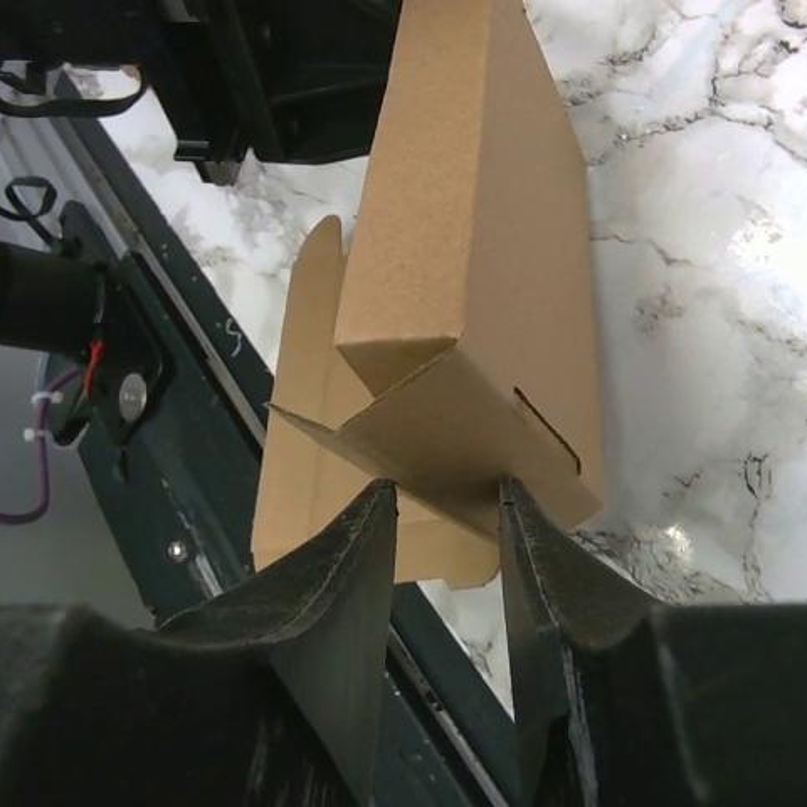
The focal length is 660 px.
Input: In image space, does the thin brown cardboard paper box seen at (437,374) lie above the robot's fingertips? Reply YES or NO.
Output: YES
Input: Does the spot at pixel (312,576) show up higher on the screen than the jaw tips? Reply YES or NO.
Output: NO
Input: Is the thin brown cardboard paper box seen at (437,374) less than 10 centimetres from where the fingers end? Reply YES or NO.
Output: YES
